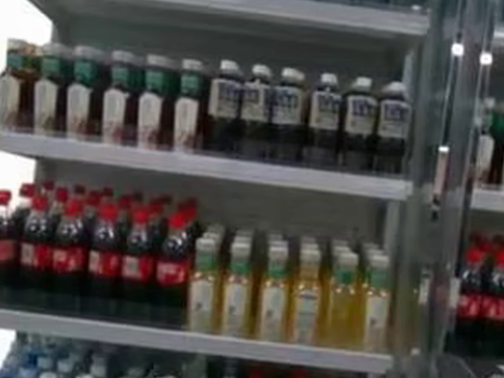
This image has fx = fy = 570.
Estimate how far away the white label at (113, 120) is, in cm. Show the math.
True span ≈ 10.8 cm
Edge pixels: (111, 142), (116, 89)
Span in pixels = √((116 − 111)² + (142 − 89)²) = 53 px
Distance = focal length × true span ÷ span in pixels = 570 × 10.8 ÷ 53 = 116.2 cm
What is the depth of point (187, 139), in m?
1.169
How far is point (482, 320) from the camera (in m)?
1.189
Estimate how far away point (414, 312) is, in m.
1.101
